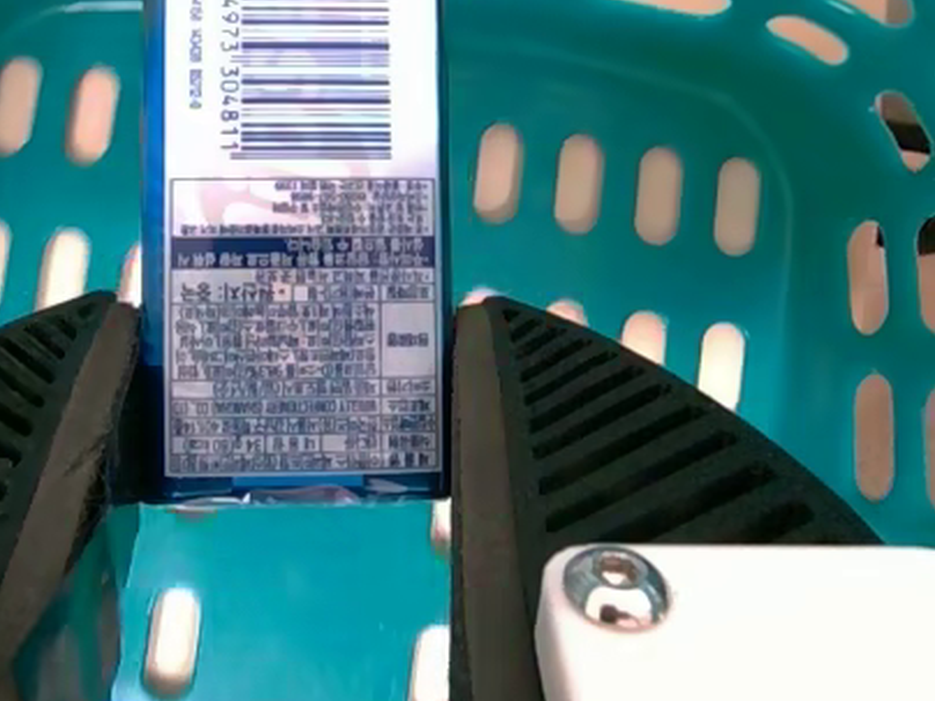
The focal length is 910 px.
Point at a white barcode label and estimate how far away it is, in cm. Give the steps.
Position in the image: (297, 163)
Edges: (167, 205), (440, 205)
Span in the image = 440 - 167 = 273 px
Physical span ≈ 3.5 cm
Distance from the camera = focal length × physical span / span in the image = 910 × 3.5 / 273 = 11.7 cm
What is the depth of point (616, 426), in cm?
9.4
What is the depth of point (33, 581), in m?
0.074
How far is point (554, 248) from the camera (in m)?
0.200
